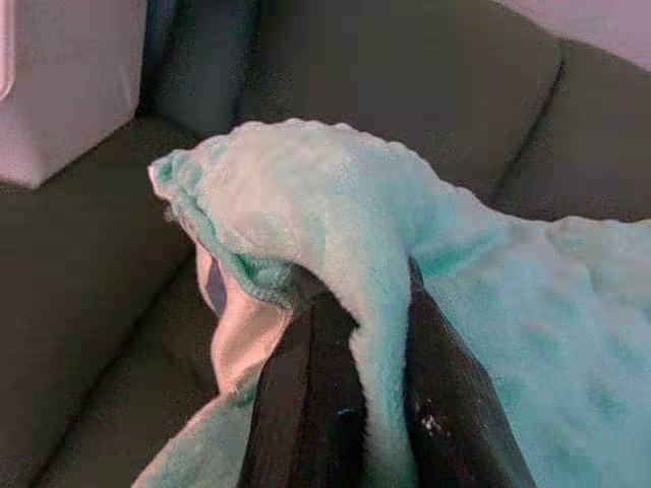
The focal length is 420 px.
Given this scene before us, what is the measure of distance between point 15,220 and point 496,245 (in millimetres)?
448

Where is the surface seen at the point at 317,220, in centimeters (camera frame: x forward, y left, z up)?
(7.9, 0.2, 0.5)

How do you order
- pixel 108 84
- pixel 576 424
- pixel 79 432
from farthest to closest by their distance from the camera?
pixel 108 84 > pixel 79 432 > pixel 576 424

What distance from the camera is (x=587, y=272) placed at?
0.14 metres

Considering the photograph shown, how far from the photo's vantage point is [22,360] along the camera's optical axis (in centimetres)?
32.0

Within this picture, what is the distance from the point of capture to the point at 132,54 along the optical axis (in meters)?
0.53

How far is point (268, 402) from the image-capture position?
0.06m

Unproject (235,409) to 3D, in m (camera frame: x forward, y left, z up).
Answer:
(0.082, 0.019, -0.032)

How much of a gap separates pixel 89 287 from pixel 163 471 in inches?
14.69

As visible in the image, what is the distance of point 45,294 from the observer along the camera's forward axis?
36.1cm

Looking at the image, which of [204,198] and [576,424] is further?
[204,198]

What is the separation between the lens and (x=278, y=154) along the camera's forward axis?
0.343 feet

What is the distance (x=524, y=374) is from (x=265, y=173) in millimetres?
77

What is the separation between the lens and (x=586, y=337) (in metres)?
0.11

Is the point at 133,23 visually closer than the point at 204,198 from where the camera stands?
No

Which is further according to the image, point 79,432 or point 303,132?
point 79,432

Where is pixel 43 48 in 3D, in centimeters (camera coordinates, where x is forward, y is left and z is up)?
(33.5, 23.2, 16.2)

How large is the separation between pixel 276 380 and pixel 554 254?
0.11 m

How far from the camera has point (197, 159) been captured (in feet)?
0.43

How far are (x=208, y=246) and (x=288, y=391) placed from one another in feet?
0.20

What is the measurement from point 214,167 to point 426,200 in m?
0.06

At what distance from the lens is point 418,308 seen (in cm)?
6.8

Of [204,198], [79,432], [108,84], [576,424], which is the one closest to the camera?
[576,424]
